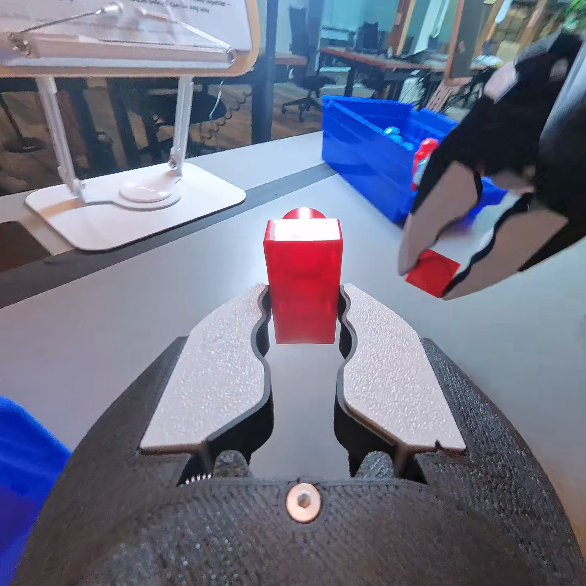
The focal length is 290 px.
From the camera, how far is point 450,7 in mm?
4882

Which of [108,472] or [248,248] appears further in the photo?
[248,248]

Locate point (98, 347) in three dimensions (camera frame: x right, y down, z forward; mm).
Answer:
(-150, 43, 226)

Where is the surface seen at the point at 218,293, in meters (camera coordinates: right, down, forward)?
(-0.073, 0.001, 0.284)

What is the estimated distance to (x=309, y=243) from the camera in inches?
4.43

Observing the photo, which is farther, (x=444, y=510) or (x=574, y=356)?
(x=574, y=356)

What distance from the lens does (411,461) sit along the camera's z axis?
0.06 m

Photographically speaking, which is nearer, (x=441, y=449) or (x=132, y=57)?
(x=441, y=449)

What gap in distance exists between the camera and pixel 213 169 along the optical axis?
50.1cm

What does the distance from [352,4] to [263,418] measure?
679.4 centimetres

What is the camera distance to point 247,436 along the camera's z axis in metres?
0.07

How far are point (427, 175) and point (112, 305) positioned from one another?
0.27 meters

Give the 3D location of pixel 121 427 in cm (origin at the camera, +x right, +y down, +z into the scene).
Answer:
(-3.9, 3.1, 6.6)

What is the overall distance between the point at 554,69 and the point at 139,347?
0.30 meters

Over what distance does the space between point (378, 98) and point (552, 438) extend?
4.98 metres

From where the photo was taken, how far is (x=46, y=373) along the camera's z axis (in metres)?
0.21

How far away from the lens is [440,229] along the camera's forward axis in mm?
195

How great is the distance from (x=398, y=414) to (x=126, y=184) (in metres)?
0.45

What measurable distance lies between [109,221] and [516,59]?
1.255ft

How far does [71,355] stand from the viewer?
0.22 meters

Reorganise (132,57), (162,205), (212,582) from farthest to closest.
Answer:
(162,205), (132,57), (212,582)

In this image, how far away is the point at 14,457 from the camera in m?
0.12

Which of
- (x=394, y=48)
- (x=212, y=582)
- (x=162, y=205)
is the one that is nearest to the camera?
(x=212, y=582)
